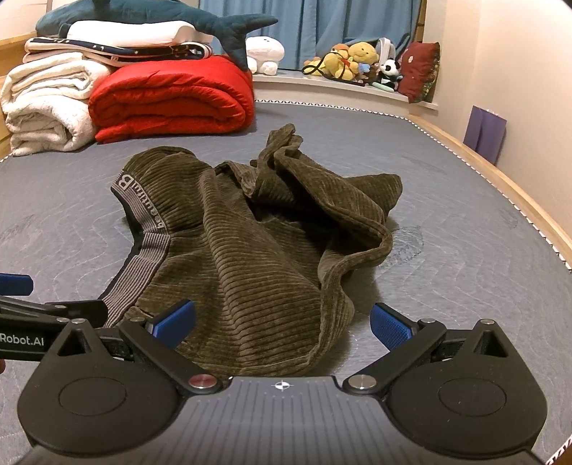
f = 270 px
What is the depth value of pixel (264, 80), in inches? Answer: 50.4 inches
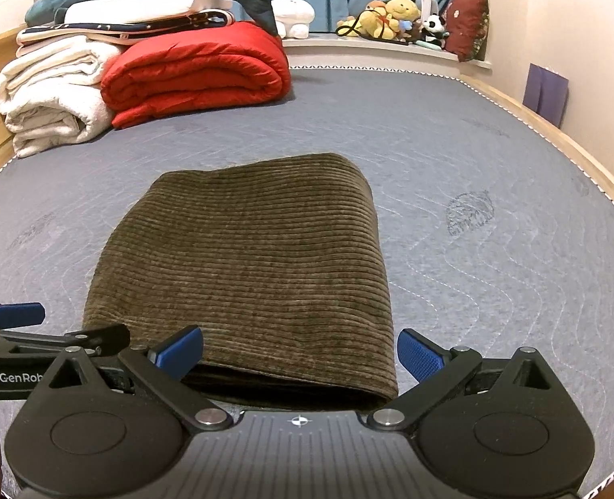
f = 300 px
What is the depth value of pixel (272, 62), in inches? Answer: 27.1 inches
